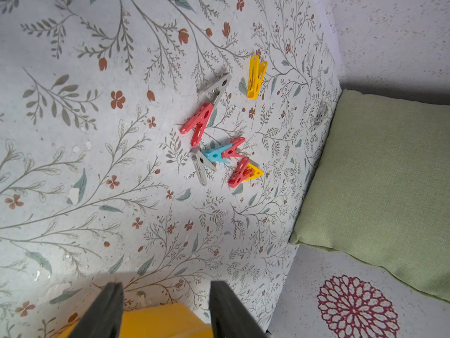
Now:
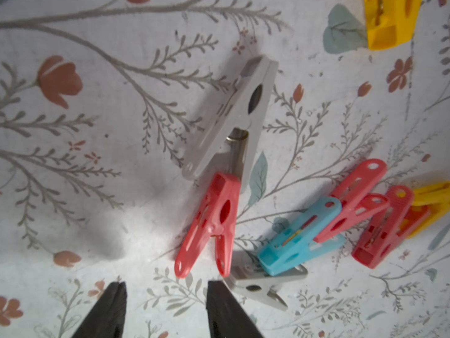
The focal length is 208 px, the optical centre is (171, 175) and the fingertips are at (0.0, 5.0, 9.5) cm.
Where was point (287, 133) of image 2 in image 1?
[224, 107]
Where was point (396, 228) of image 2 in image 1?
[242, 172]
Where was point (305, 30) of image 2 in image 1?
[235, 78]
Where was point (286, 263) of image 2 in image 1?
[212, 157]
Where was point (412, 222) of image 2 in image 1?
[246, 173]
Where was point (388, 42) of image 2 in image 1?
[251, 96]
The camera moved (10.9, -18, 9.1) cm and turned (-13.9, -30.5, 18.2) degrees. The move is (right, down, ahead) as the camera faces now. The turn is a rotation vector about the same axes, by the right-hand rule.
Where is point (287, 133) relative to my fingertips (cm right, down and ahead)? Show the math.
Match in image 1: (224, 107)
Lens distortion: small
Corrected for the turn = (224, 107) rotated by (13.9, 30.5, -18.2) degrees = (345, -38)
Disparity in y = -38 - 133 = -171 px
Pixels from centre = -38 - 175 = -213 px
Depth = (focal length * move down - pixels from centre * move ahead) / disparity = (208 * (-18) - (-213) * 9.1) / (-171) = (-3744 - (-1938.3)) / (-171) = -1805.7 / (-171) = 10.6 cm
Right of the camera = (x - centre x) * depth / focal length = (287 - 171) * 10.6 / 208 = 5.9 cm
Down from the camera = (y - centre y) * depth / focal length = (133 - 175) * 10.6 / 208 = -2.1 cm
Offset = (right, down, depth) - fingertips = (5.9, -2.1, 10.6) - (0.0, 5.0, 9.5) = (5.9, -7.1, 1.1) cm
Would the fingertips close on that exact spot? no
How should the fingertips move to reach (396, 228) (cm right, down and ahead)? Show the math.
Match in image 1: (242, 172)
Lens distortion: small
Corrected for the turn = (242, 172) rotated by (13.9, 30.5, -18.2) degrees = (404, 48)
Disparity in y = 48 - 228 = -180 px
Pixels from centre = 48 - 175 = -127 px
Depth = (focal length * move down - pixels from centre * move ahead) / disparity = (208 * (-18) - (-127) * 9.1) / (-180) = (-3744 - (-1155.7)) / (-180) = -2588.3 / (-180) = 14.4 cm
Right of the camera: about 15.7 cm
Down from the camera: about 3.5 cm
Offset = (right, down, depth) - fingertips = (15.7, 3.5, 14.4) - (0.0, 5.0, 9.5) = (15.7, -1.5, 4.9) cm
Would the fingertips close on that exact spot? no
